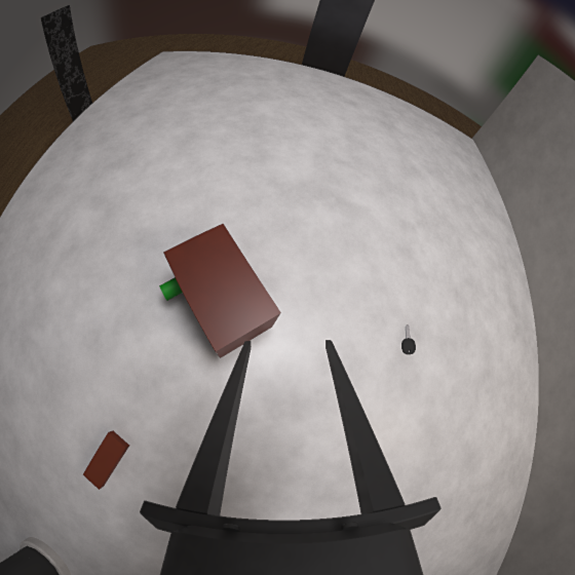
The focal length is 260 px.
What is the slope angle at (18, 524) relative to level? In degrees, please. 0
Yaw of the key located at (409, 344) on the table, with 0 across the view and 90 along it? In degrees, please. 87
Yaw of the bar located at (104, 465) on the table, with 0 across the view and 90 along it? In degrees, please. 58
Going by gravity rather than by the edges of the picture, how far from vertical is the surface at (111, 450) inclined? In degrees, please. 90
